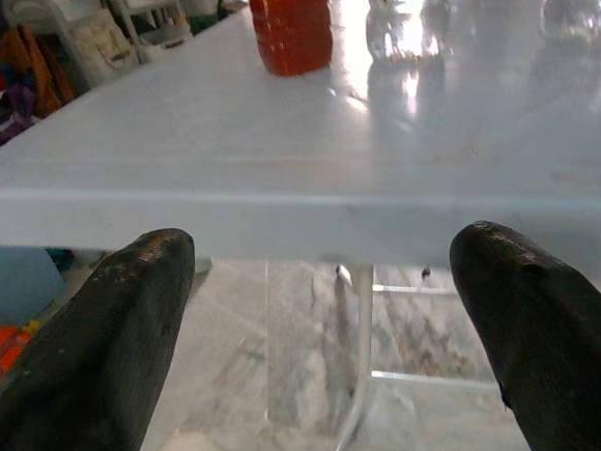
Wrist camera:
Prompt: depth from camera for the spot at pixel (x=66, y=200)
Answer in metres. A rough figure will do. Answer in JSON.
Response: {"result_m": 0.24}

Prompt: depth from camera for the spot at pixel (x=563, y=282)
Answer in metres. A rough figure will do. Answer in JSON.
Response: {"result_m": 0.07}

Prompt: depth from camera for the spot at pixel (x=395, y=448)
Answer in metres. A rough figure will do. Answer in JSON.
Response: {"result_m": 0.82}

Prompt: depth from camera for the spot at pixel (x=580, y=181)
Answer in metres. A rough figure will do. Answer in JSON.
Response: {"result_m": 0.18}

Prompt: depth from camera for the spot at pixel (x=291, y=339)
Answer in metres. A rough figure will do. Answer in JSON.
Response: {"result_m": 1.03}

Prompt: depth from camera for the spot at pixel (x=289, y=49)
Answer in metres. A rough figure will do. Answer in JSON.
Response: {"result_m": 0.33}

